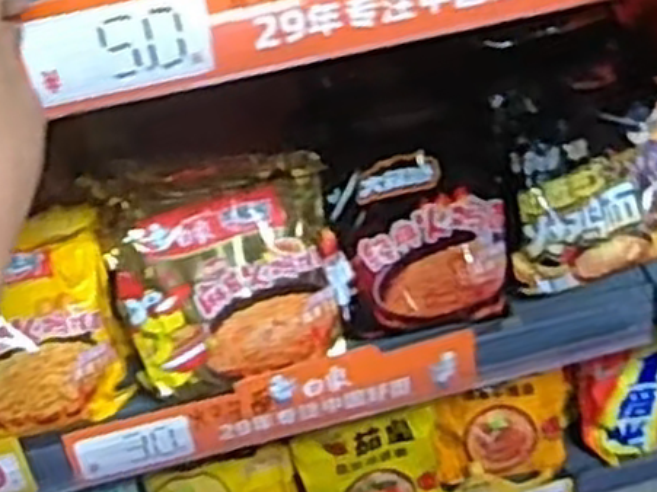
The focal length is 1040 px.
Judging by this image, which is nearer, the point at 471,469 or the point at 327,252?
the point at 327,252

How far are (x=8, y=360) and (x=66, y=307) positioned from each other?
0.050 m

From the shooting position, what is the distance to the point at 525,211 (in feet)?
2.433

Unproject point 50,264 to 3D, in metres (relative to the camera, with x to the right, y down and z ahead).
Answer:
(-0.180, 0.012, 0.663)

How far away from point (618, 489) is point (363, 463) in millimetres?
557

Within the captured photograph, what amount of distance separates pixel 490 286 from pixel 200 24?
1.193 feet

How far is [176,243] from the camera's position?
0.680 metres

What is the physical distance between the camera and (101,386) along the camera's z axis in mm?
698

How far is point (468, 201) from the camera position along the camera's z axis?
2.393ft

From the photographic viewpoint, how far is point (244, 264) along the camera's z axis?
0.686 m

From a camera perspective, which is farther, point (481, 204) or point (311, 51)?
point (481, 204)

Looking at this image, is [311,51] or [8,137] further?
[311,51]

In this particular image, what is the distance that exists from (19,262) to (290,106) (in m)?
0.216

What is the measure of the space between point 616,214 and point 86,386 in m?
0.394

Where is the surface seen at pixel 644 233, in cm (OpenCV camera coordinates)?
(22.9, -0.8, 77.4)

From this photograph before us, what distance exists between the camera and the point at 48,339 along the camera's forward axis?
2.165ft

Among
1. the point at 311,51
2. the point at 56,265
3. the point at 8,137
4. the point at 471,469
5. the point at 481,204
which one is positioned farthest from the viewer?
the point at 471,469

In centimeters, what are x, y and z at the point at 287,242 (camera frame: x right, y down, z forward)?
(-2.7, -0.2, 69.0)

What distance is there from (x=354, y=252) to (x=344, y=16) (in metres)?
0.281

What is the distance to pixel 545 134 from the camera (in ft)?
2.392

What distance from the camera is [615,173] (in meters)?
0.755

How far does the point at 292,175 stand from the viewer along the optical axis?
0.698 meters

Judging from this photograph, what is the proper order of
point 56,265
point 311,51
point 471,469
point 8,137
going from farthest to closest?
point 471,469 → point 56,265 → point 311,51 → point 8,137
